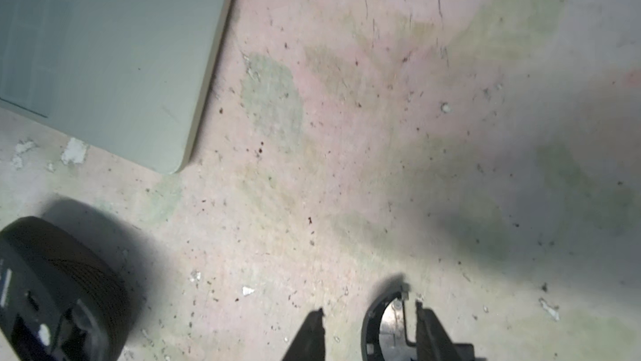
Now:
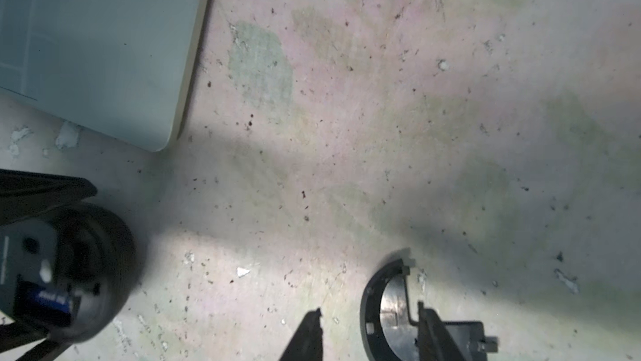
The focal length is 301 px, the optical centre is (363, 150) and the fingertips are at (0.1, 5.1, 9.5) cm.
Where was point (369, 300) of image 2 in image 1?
[369, 322]
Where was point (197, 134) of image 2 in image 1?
[207, 157]
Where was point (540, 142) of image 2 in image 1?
[530, 183]
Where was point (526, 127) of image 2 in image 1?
[518, 169]
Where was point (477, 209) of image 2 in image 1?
[472, 241]
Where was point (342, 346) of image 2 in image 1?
out of view
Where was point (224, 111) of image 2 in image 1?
[235, 137]
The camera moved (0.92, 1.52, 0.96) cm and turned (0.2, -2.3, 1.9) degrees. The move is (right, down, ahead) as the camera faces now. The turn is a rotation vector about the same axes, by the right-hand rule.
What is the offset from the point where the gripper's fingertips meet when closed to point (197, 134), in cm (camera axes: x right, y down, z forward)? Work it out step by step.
Same point in image 1: (207, 157)
Lens distortion: small
With the camera's turn undone = (207, 157) rotated by (-0.2, 2.3, -1.9) degrees = (222, 163)
Disparity in y = 163 - 134 = 29 px
Pixels from centre = 163 - 150 = 13 px
Depth = (focal length * move down - pixels from centre * move ahead) / disparity = (301 * 1.52 - 13 * 0.96) / 29 = (457.52 - 12.48) / 29 = 445.04 / 29 = 15.3 cm
Right of the camera = (x - centre x) * depth / focal length = (197 - 363) * 15.3 / 301 = -8.4 cm
Down from the camera = (y - centre y) * depth / focal length = (134 - 150) * 15.3 / 301 = -0.8 cm
From the fingertips = (right, down, depth) - fingertips = (-8.4, -0.8, 15.3) - (0.1, 5.1, 9.5) = (-8.5, -5.9, 5.8) cm
Is that point where the fingertips would close? no
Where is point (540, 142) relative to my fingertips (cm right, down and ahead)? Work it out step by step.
Same point in image 1: (530, 183)
Lens distortion: small
With the camera's turn undone = (530, 183) rotated by (-0.2, 2.3, -1.9) degrees = (547, 179)
Disparity in y = 179 - 142 = 37 px
Pixels from centre = 179 - 150 = 29 px
Depth = (focal length * move down - pixels from centre * move ahead) / disparity = (301 * 1.52 - 29 * 0.96) / 37 = (457.52 - 27.84) / 37 = 429.68 / 37 = 11.6 cm
Right of the camera = (x - centre x) * depth / focal length = (540 - 363) * 11.6 / 301 = 6.8 cm
Down from the camera = (y - centre y) * depth / focal length = (142 - 150) * 11.6 / 301 = -0.3 cm
From the fingertips = (right, down, depth) - fingertips = (6.8, -0.3, 11.6) - (0.1, 5.1, 9.5) = (6.7, -5.4, 2.1) cm
Is that point where the fingertips would close? no
